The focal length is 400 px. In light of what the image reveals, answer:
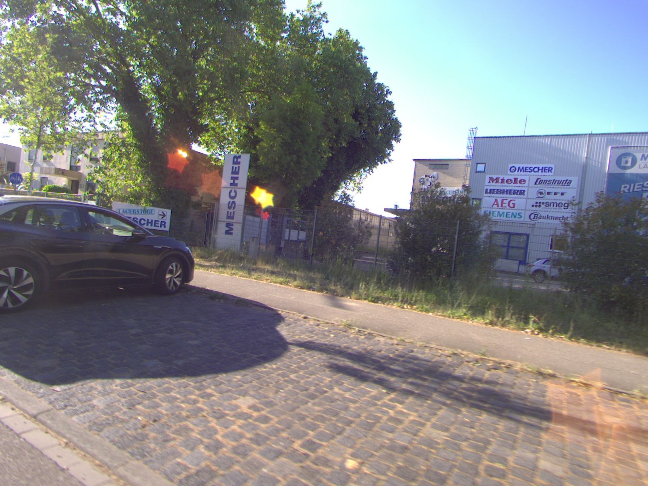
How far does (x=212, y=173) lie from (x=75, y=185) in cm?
1195

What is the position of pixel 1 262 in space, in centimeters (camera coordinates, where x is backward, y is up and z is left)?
(-546, -26, 443)

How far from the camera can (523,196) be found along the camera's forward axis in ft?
118

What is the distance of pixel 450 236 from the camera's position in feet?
40.3

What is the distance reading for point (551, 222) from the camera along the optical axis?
3482 centimetres

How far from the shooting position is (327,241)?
14362mm

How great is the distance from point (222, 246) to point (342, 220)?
577 cm

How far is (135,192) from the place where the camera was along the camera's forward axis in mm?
25213

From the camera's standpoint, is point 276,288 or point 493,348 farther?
point 276,288

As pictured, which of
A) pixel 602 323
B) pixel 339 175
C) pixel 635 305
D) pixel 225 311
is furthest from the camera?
pixel 339 175

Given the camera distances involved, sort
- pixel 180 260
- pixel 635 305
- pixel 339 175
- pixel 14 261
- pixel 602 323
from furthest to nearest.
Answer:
pixel 339 175, pixel 635 305, pixel 602 323, pixel 180 260, pixel 14 261

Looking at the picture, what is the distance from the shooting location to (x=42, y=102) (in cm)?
815

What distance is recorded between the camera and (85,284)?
6.37 metres

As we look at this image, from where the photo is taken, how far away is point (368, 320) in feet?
24.0

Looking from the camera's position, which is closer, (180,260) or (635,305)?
(180,260)

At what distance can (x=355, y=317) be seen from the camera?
24.6 ft

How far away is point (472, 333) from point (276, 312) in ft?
11.6

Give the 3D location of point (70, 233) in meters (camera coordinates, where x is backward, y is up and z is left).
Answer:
(-6.23, 0.14, 3.96)

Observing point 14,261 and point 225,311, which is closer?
point 14,261

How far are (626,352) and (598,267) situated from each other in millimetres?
4136

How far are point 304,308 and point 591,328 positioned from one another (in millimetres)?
5998

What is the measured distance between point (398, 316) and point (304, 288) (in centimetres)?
297

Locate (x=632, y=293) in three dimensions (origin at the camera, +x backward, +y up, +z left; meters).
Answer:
(-9.88, -1.21, -7.61)
